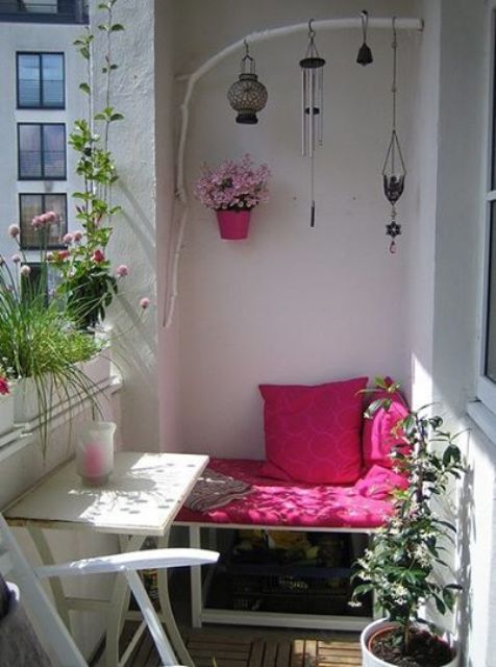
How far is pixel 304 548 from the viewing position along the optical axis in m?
3.10

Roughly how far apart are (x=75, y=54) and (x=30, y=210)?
717 millimetres

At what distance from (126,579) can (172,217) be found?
1.86 meters

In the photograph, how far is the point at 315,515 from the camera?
9.43 ft

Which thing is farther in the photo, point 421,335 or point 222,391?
point 222,391

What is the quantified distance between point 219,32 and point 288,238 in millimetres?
1048

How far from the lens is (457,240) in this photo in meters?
2.46

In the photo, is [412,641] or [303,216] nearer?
[412,641]

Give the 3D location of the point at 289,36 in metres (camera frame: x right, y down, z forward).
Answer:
(0.20, -1.42, 3.39)

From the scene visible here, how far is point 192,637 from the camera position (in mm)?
2934

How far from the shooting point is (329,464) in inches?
129

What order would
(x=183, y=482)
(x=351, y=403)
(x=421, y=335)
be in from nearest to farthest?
(x=183, y=482) → (x=421, y=335) → (x=351, y=403)

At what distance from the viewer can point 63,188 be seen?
10.0ft

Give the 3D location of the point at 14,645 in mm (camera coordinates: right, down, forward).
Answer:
(-482, 643, 1455)

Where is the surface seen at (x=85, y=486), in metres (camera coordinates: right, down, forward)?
(-0.53, 0.50, 2.30)

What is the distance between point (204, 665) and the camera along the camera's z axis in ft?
8.95

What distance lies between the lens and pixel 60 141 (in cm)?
308

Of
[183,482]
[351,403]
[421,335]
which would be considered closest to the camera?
[183,482]

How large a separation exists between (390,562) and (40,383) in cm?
131

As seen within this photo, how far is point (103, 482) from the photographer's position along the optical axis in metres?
2.31

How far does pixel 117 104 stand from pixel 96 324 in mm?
936

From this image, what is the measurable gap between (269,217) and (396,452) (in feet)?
4.81

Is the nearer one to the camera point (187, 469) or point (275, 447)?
point (187, 469)
